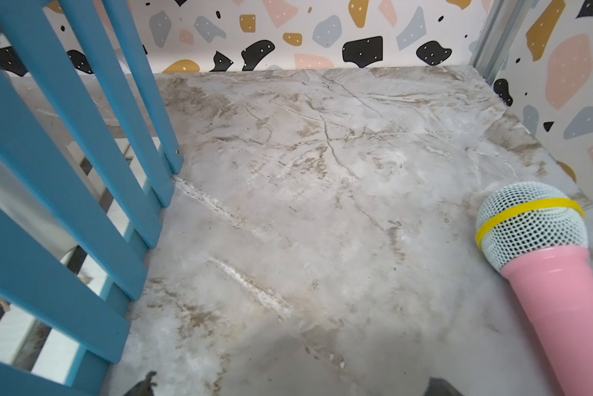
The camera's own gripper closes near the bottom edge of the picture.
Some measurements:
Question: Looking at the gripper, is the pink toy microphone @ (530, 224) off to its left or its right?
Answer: right

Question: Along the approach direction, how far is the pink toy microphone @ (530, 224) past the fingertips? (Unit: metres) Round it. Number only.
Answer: 0.08

